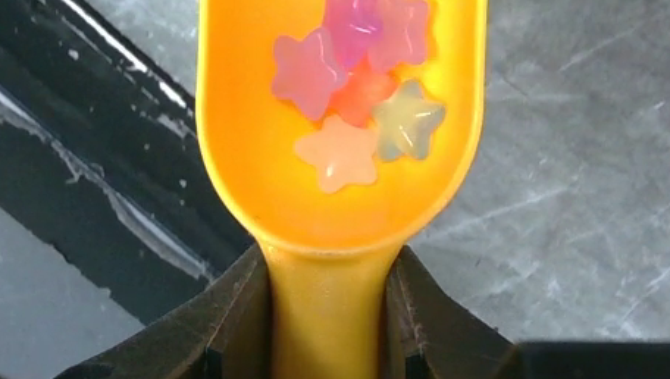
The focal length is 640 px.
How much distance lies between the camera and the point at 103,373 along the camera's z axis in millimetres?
75

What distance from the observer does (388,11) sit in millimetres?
131

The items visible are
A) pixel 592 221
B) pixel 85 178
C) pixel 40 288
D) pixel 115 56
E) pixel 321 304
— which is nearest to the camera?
pixel 321 304

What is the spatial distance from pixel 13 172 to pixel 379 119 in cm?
26.0

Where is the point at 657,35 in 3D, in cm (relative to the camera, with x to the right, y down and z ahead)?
(12.6, -6.0, 24.3)

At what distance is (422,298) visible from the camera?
0.103 meters

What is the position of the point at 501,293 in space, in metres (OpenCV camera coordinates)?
(0.078, 0.048, 0.297)

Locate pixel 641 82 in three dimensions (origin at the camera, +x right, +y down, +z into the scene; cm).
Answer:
(12.3, -4.3, 25.0)

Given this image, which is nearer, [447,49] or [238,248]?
[447,49]

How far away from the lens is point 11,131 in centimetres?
31.9

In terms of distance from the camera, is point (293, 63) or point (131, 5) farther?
point (131, 5)

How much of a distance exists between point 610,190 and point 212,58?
0.651 feet

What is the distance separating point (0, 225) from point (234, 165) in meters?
0.263

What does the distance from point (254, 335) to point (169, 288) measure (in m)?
0.230

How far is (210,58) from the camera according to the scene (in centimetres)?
13.4

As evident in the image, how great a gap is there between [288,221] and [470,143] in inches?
1.55

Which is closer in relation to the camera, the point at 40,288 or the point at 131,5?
the point at 131,5

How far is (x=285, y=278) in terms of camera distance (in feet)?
0.410

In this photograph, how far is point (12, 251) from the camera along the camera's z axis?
347 millimetres

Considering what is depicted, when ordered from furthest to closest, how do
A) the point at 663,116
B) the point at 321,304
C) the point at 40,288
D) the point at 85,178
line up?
the point at 40,288 > the point at 85,178 > the point at 663,116 > the point at 321,304

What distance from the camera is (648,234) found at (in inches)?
10.69

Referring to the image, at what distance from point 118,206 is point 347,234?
0.224m

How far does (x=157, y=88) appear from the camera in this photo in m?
0.297
